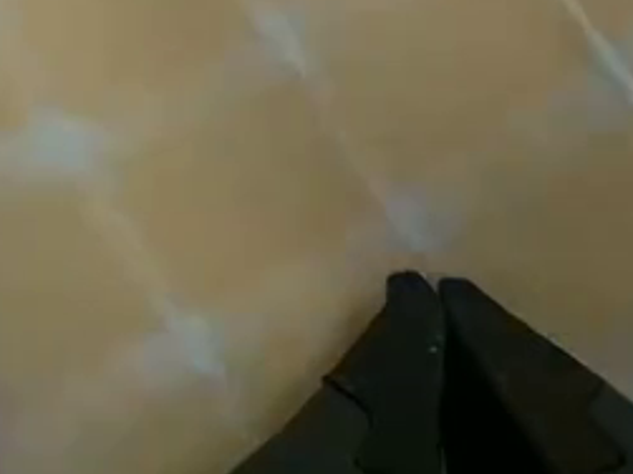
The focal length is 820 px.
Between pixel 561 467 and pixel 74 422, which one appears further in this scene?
pixel 74 422

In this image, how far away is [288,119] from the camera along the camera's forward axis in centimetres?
13.3

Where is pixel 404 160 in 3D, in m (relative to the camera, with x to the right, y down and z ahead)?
(0.014, -0.012, 0.129)

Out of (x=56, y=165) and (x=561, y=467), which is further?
(x=56, y=165)

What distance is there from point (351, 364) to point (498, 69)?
0.066 m

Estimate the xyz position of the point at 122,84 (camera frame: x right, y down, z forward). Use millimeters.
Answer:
(-32, -26, 138)

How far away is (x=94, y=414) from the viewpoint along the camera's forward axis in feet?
0.442

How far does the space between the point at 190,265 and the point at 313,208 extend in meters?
0.022

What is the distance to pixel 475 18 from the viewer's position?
5.04 inches

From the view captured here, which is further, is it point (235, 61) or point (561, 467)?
point (235, 61)

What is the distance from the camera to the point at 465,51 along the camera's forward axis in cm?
12.8

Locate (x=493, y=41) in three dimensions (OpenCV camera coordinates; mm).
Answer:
(28, -31, 127)

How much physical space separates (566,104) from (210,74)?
5.8 centimetres

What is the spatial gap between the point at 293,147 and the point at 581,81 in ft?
0.154

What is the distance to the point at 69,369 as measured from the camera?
13.6 centimetres

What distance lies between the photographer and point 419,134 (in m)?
0.129

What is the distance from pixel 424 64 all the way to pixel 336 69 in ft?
0.047

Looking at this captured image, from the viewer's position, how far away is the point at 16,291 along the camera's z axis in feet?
0.453

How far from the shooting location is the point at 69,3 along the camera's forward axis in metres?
0.140

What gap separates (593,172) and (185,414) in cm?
7.4

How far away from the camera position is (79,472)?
13.5 centimetres
